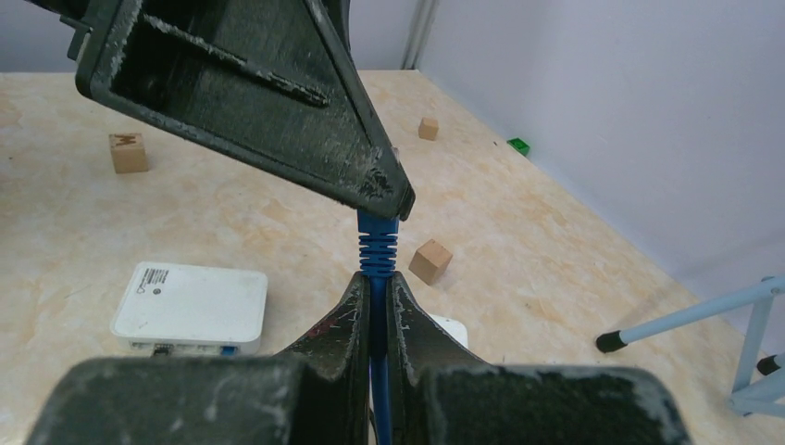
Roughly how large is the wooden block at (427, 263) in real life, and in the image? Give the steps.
Actual span ≈ 4.1 cm
Edge pixels: (418, 276), (442, 246)
Apparent span = √((442 - 418)² + (276 - 246)²) = 38 px
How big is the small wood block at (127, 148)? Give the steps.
Actual span ≈ 4.1 cm
Edge pixels: (126, 133), (130, 173)
Apparent span = √((130 - 126)² + (173 - 133)²) = 40 px
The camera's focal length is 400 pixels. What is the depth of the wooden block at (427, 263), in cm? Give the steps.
Distance = focal length · actual span / apparent span = 400 · 4.1 / 38 = 43.2 cm
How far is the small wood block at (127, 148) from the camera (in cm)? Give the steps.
Distance = focal length · actual span / apparent span = 400 · 4.1 / 40 = 41.0 cm
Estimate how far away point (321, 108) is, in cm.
11.1
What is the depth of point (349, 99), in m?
0.111
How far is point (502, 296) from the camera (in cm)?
44.1
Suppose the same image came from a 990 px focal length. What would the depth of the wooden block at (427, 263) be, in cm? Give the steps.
Distance = focal length · actual span / apparent span = 990 · 4.1 / 38 = 106.8 cm
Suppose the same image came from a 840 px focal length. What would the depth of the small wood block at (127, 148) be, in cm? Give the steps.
Distance = focal length · actual span / apparent span = 840 · 4.1 / 40 = 86.1 cm
